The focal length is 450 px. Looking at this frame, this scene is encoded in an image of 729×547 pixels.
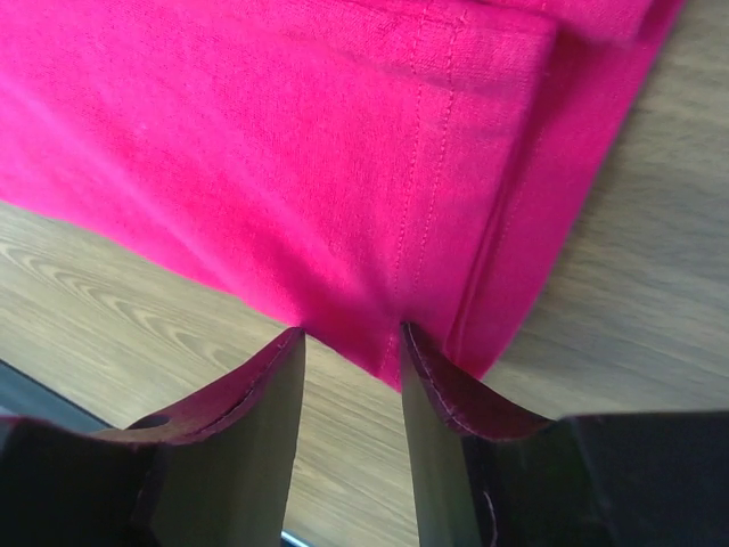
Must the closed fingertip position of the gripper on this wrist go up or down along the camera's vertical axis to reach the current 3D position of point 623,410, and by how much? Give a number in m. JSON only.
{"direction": "down", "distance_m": 0.021}

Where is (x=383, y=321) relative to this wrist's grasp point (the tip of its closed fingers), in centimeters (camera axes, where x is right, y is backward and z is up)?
(1.1, 0.0, 0.4)

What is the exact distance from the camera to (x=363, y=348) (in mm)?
161

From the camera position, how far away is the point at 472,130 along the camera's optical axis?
101 millimetres

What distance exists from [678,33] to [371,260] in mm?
87

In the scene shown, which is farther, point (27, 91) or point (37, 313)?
point (37, 313)

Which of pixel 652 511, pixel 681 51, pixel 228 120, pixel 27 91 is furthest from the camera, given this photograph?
pixel 27 91

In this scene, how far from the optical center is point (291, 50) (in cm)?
10.8

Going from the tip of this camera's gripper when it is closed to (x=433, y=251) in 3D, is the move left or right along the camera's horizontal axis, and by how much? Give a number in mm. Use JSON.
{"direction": "right", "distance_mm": 24}

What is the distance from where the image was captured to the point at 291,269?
0.496ft

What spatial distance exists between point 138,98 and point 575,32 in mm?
121

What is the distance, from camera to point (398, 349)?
0.15m

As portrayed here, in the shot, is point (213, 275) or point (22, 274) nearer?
point (213, 275)

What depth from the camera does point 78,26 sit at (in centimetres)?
12.9

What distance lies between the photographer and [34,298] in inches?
11.60

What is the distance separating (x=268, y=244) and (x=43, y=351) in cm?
30.9

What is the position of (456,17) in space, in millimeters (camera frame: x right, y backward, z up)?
(18, -88, 51)

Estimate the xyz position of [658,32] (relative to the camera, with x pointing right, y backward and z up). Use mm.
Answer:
(53, -80, 44)

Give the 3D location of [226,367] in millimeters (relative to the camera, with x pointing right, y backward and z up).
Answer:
(-72, -231, -47)

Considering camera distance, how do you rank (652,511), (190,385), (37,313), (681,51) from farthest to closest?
(37,313) > (190,385) > (681,51) > (652,511)

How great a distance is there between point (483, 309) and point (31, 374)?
44.5cm

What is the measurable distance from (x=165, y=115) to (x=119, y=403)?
283 mm

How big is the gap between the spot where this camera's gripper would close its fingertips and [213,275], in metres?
0.06

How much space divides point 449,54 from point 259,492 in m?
0.10

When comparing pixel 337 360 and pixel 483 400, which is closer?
pixel 483 400

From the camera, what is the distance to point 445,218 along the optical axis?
0.12 metres

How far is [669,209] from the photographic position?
9.9cm
